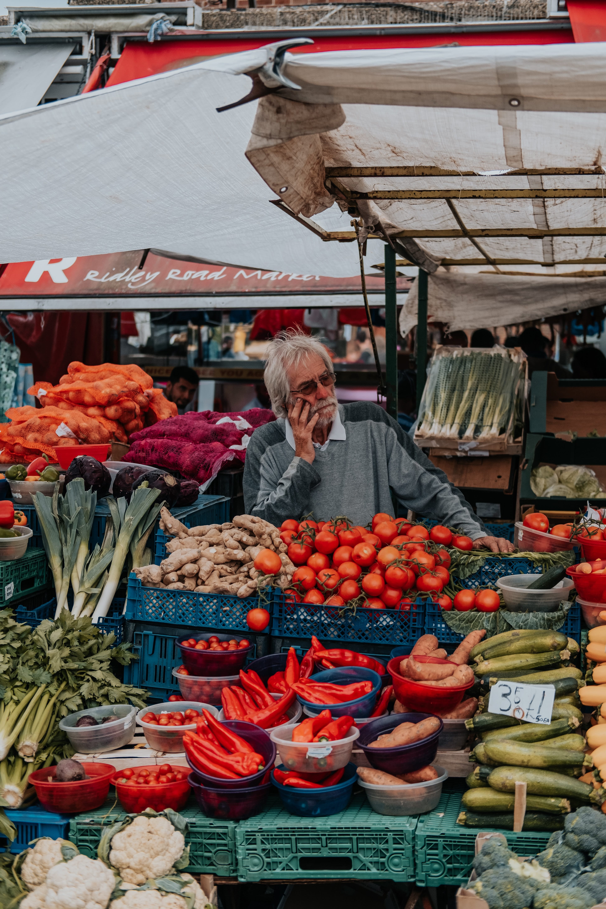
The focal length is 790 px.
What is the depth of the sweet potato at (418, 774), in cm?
265.0
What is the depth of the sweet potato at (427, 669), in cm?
283.2
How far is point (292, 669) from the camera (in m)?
3.174
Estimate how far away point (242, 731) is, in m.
2.734
